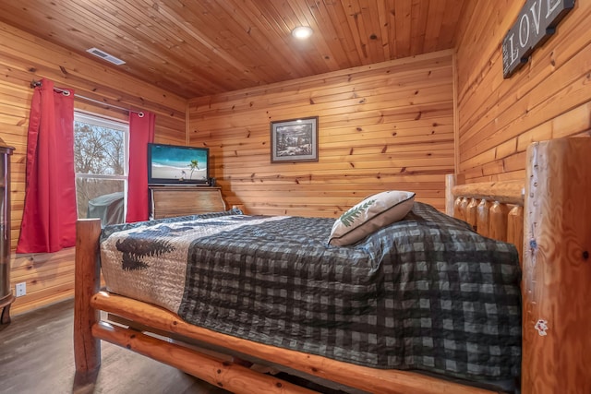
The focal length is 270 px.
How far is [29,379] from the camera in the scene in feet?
4.95

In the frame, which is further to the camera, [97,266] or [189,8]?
[189,8]

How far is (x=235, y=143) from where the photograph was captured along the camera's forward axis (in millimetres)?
3934

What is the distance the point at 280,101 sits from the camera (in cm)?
362

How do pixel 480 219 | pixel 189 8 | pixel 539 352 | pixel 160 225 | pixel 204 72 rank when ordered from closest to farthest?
pixel 539 352
pixel 480 219
pixel 160 225
pixel 189 8
pixel 204 72

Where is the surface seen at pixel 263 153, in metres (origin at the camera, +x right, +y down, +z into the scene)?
(-0.45, -0.61, 3.75)

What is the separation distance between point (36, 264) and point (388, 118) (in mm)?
3897

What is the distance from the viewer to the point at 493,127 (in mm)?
1667

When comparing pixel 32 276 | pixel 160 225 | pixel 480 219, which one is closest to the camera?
pixel 480 219

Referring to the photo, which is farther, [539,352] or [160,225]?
[160,225]

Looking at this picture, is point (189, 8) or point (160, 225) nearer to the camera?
point (160, 225)

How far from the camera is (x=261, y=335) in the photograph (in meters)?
1.06

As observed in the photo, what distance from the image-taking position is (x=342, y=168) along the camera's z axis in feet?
10.9

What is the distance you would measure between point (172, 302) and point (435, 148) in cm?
285

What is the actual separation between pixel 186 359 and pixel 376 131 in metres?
2.83

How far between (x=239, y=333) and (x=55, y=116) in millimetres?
2915

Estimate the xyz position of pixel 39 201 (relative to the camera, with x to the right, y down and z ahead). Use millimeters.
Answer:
(-2369, 43, 2469)

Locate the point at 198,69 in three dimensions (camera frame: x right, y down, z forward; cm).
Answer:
(-117, -153, 321)

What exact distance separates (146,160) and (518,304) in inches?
146

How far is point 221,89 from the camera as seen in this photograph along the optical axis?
12.6 ft

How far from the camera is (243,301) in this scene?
1.12 m

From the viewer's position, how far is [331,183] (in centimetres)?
337

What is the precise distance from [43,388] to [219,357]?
107 centimetres
